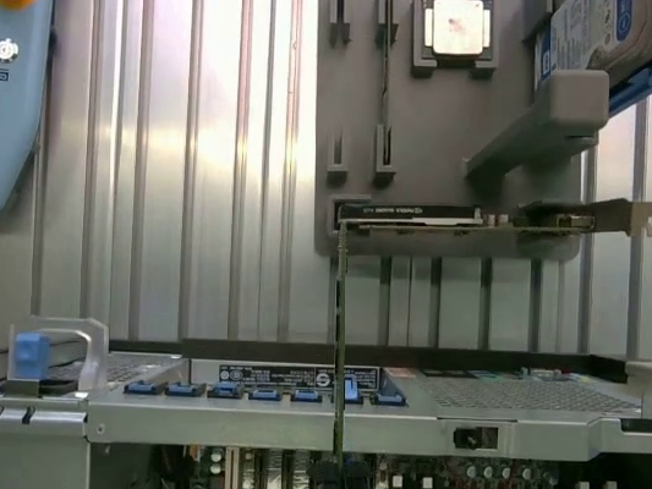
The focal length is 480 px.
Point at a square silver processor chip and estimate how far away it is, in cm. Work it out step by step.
Location: (458, 17)
Edges: (432, 27), (483, 27)
Span in pixels = 483 - 432 = 51 px
Physical span ≈ 3.9 cm
Distance = focal length * physical span / span in pixels = 480 * 3.9 / 51 = 36.7 cm
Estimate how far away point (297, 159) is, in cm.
38.2
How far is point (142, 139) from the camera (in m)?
0.382
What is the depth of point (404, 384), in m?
0.294
